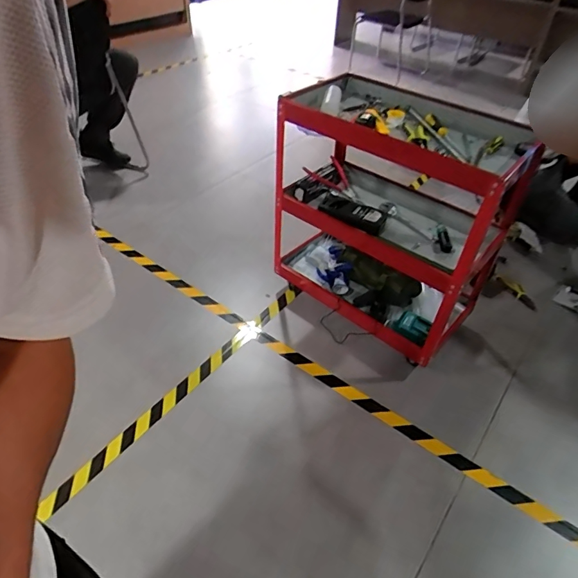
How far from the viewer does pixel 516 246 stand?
1.90 m

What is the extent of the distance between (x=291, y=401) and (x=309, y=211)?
585 millimetres

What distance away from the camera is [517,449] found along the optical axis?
1228mm

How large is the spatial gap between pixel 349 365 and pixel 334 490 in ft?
1.40

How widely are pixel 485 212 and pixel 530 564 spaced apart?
82.0 cm

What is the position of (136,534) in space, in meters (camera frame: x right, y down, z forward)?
(-0.367, 0.590, 1.075)

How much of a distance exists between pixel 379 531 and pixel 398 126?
1.06 metres

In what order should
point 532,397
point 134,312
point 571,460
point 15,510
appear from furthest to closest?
point 134,312, point 532,397, point 571,460, point 15,510

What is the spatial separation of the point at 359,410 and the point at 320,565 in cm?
42.7

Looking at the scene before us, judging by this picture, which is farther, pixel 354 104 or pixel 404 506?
pixel 354 104

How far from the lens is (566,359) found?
4.578 feet

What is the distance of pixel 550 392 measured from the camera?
1353 mm

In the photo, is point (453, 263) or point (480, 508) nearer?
point (480, 508)

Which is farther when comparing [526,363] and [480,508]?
[526,363]

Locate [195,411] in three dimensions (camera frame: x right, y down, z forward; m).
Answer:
(-0.278, 0.367, 1.333)

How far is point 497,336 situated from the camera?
1.52 metres

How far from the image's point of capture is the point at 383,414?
131.6 cm

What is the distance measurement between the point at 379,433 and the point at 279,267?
2.234 feet

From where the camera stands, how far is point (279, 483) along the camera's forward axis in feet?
3.91

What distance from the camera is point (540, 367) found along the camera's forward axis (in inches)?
55.45

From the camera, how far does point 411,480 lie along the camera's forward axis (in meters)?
1.18

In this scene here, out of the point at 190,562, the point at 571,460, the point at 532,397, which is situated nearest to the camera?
the point at 190,562

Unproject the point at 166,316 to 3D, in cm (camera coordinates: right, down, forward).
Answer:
(-45.3, 10.0, 164.5)
